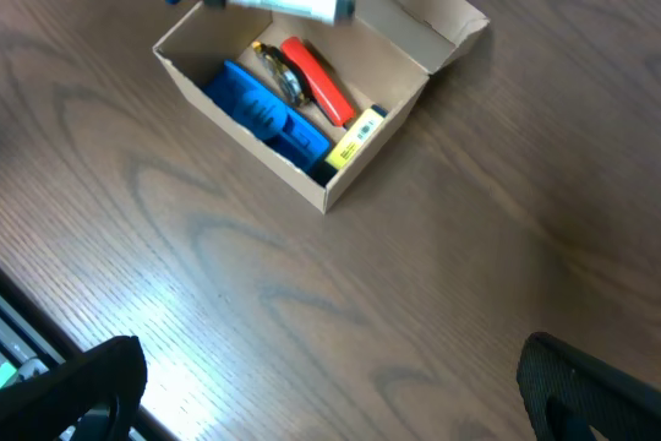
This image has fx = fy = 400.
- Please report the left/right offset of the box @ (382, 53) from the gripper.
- 4.6 centimeters right
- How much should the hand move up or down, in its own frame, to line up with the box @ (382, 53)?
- 5.9 centimeters up
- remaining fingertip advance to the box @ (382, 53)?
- 30.8 centimeters
